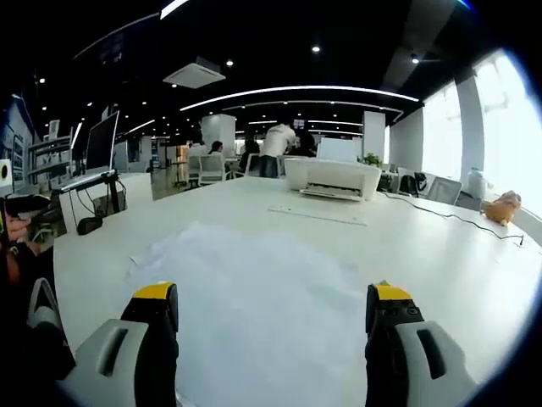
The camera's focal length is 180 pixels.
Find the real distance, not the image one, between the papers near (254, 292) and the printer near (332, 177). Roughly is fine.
26 inches.
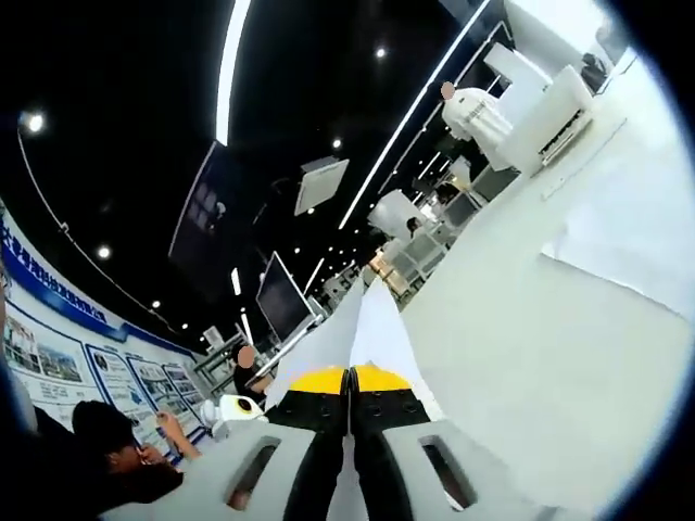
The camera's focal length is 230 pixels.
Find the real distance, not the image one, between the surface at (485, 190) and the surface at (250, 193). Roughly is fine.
80 inches.
